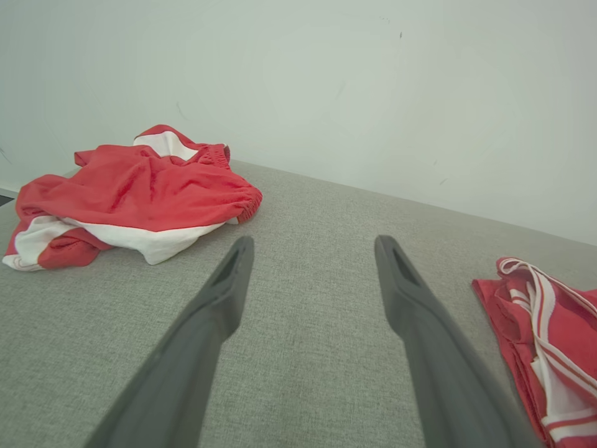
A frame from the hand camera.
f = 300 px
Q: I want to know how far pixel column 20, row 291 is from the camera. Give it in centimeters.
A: 21.6
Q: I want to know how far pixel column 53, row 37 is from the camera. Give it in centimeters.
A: 61.0
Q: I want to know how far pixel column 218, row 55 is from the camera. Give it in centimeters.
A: 59.2
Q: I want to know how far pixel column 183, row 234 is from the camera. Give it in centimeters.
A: 24.6
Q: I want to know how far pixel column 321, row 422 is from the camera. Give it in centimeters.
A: 17.4
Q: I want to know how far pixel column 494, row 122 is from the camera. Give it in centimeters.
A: 58.1
